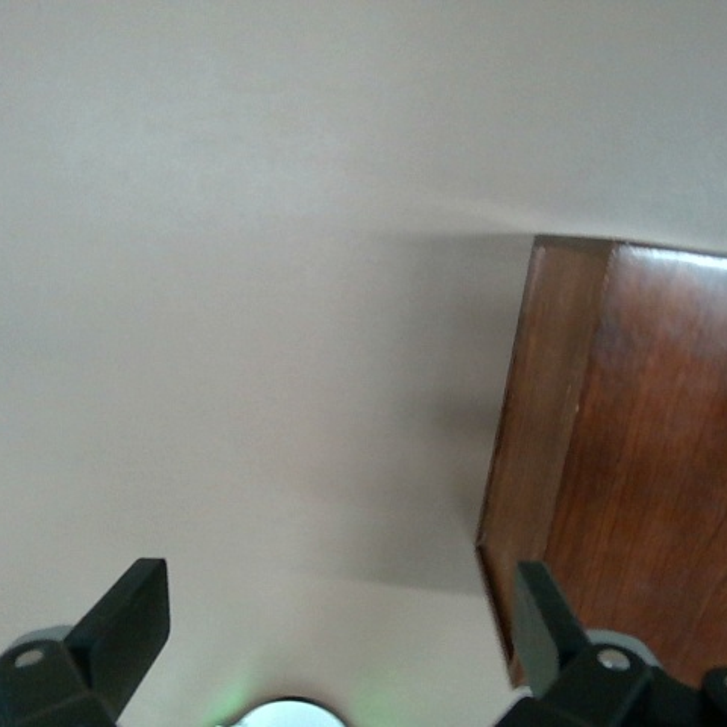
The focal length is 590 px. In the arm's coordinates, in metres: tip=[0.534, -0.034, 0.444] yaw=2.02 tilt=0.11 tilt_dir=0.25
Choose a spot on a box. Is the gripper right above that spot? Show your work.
Box: at (689, 455)
Going straight down, the gripper lands at: (377, 343)
Offset right in the picture ≈ 0.221 m
Offset up in the picture ≈ -0.049 m
Picture right, in the arm's axes = (cos(yaw), sin(yaw)) = (cos(2.02), sin(2.02)) = (-0.434, 0.901)
Picture up, in the arm's axes = (-sin(yaw), cos(yaw)) = (-0.901, -0.434)
Move = offset right * picture right + offset up * picture up = 0.221 * (-0.434, 0.901) + (-0.049) * (-0.901, -0.434) = (-0.052, 0.220) m
New position = tip + move = (0.534, -0.034) + (-0.052, 0.220) = (0.482, 0.186) m
Distance to move = sqrt((-0.052)^2 + 0.220^2) = 0.226 m
Lined up (within 0.02 m)? 0.226 >= 0.02, so no
